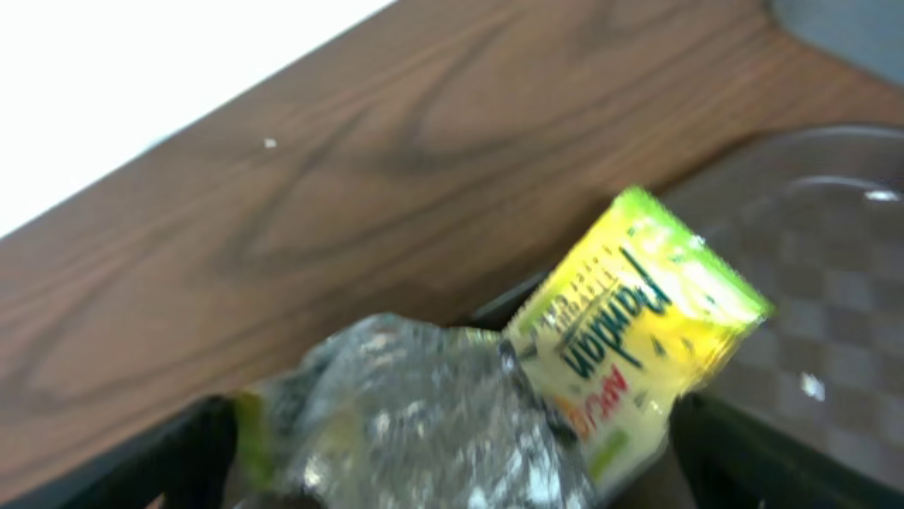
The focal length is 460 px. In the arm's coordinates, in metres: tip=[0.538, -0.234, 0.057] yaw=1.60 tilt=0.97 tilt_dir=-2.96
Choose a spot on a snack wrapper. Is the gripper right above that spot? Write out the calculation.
Snack wrapper: pixel (632, 324)
Spot straight below the gripper: (490, 448)
Offset right in the picture: about 0.047 m
Offset up in the picture: about 0.034 m
Picture right, in the arm's axes = (cos(yaw), sin(yaw)) = (cos(1.60), sin(1.60)) = (-0.029, 1.000)
Picture up, in the arm's axes = (-sin(yaw), cos(yaw)) = (-1.000, -0.029)
Move = offset right * picture right + offset up * picture up = 0.047 * (-0.029, 1.000) + 0.034 * (-1.000, -0.029) = (-0.035, 0.046) m
Goal = tip + move = (0.538, -0.234) + (-0.035, 0.046) = (0.503, -0.188) m
Distance to move = sqrt((-0.035)^2 + 0.046^2) = 0.058 m
Lined up (within 0.02 m)? 0.058 >= 0.02, so no
